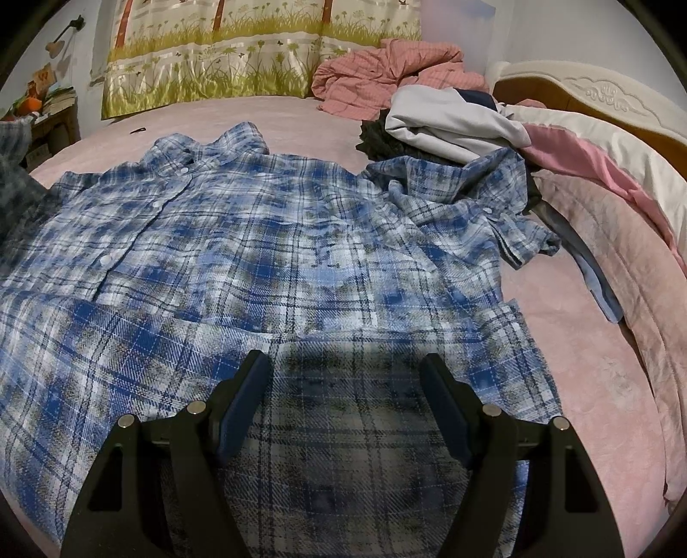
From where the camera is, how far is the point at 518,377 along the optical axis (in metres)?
0.109

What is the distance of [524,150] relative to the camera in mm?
347

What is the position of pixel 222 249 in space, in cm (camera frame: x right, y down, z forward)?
(-9.0, -2.8, 18.3)

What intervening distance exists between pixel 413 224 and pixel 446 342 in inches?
3.91

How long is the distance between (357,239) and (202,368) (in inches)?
5.48

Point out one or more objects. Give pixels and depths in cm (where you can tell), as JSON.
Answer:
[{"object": "blue plaid shirt", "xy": [266, 241], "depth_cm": 19.8}, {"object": "pink bed", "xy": [593, 386]}]

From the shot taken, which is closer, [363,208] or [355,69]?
[363,208]

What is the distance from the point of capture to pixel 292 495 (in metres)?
0.072

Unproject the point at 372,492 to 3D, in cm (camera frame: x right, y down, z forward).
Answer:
(1.1, 7.7, 7.6)

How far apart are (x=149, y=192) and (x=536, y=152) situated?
600 millimetres

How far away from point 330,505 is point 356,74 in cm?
108.8

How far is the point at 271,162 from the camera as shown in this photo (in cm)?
30.9

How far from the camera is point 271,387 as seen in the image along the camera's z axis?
106 mm

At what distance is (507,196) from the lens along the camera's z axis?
29.2cm

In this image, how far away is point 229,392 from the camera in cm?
7.8

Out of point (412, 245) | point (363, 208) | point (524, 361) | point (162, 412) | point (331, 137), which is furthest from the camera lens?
point (331, 137)

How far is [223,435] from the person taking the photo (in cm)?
6.1

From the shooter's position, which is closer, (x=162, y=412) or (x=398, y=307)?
(x=162, y=412)
